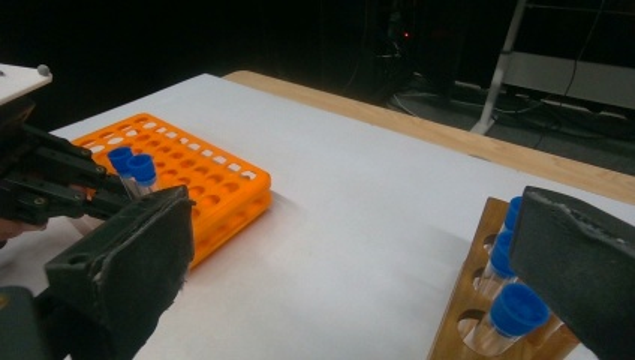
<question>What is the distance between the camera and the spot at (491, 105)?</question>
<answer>Roughly 1579 millimeters</answer>
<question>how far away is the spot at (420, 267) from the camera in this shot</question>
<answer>Roughly 284 millimeters</answer>
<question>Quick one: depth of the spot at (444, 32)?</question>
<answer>Roughly 1664 millimeters</answer>
